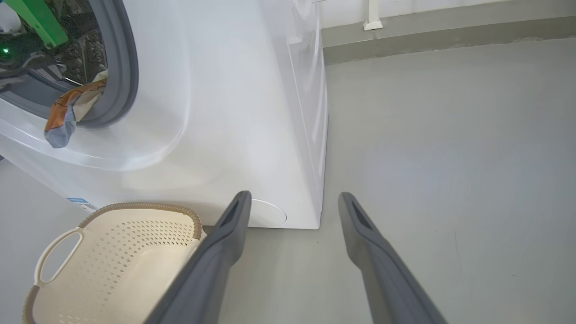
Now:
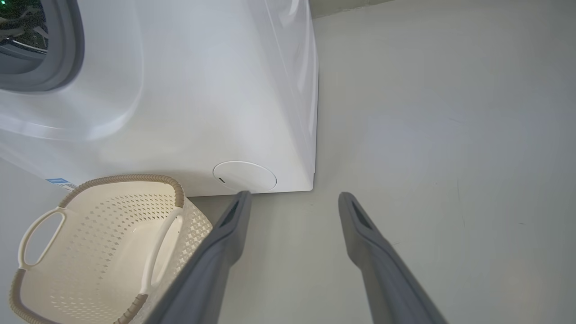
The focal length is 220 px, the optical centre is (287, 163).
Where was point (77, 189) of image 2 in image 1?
[97, 211]
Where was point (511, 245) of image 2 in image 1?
[502, 295]
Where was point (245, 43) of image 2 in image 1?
[278, 112]
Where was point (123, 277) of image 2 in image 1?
[128, 301]
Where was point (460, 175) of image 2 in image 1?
[456, 225]
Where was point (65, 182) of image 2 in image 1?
[85, 202]
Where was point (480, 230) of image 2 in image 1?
[474, 279]
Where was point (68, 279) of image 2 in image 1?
[77, 299]
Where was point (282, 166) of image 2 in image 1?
[293, 206]
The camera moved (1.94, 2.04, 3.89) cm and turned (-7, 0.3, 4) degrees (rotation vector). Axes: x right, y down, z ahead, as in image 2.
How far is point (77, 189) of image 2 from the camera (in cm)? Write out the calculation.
Same point in image 1: (97, 211)
Lens distortion: too large to triangulate
Depth ~ 38.9 cm
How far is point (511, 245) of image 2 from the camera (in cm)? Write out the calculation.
Same point in image 1: (502, 295)
Lens distortion: too large to triangulate
Depth ~ 28.1 cm
